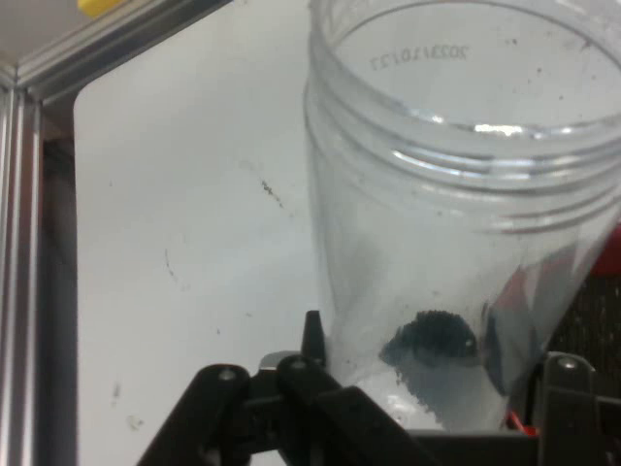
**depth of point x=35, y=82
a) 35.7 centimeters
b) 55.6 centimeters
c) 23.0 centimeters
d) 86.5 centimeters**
d)

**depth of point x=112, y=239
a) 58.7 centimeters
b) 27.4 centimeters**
a)

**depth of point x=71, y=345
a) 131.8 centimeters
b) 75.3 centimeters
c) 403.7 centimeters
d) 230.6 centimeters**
b)

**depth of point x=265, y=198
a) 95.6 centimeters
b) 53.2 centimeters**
b)

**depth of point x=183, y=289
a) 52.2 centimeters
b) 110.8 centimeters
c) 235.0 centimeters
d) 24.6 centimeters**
a)

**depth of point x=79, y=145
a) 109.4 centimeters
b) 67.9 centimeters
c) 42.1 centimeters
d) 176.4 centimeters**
b)

